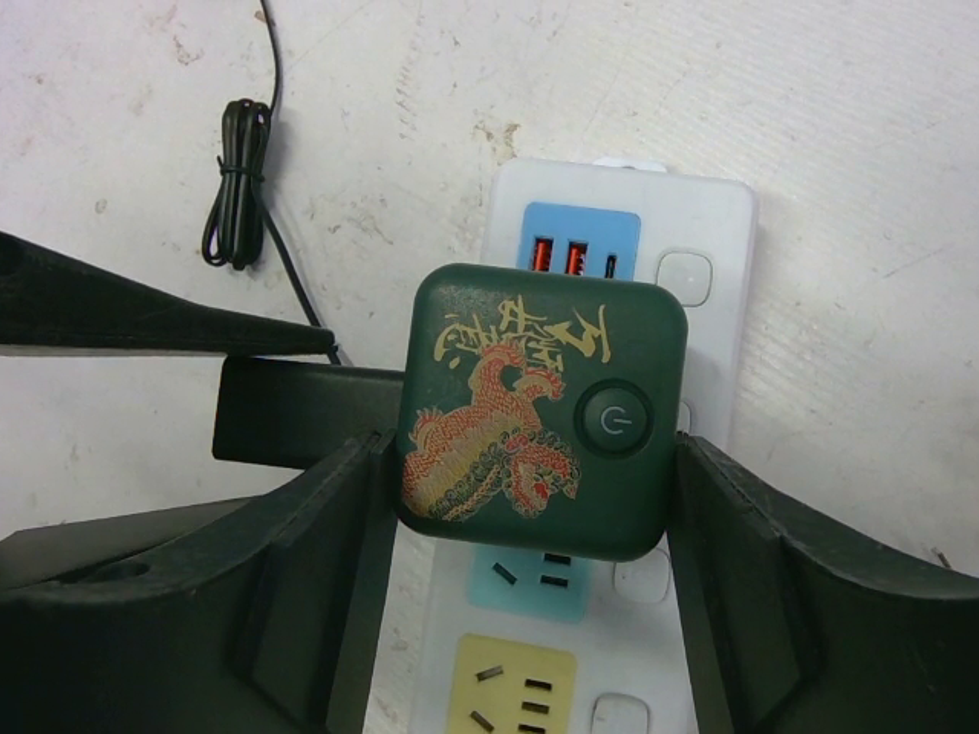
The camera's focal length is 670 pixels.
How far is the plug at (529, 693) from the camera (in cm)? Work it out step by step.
Actual size ≈ 3.4 cm
Edge pixels: (453, 683), (571, 699)
Size in pixels = √((571 − 453)² + (699 − 683)²) = 119 px
Distance = focal length × actual size / size in pixels = 670 × 3.4 / 119 = 19.1 cm
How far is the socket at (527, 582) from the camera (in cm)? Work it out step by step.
Actual size ≈ 3.4 cm
Edge pixels: (471, 573), (588, 593)
Size in pixels = √((588 − 471)² + (593 − 573)²) = 119 px
Distance = focal length × actual size / size in pixels = 670 × 3.4 / 119 = 19.1 cm
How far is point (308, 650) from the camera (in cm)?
9.1
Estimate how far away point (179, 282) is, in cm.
27.6
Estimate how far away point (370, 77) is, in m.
0.26
